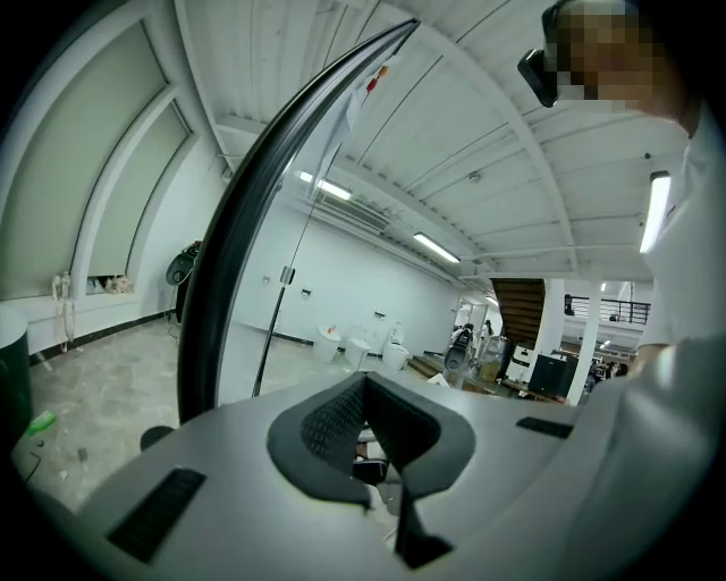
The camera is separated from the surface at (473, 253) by 119.3 in.
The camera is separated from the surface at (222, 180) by 93.0 in.
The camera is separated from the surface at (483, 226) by 94.9 in.
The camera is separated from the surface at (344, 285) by 144.9 in.
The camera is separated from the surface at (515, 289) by 134.6 in.
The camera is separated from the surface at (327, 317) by 140.8 in.
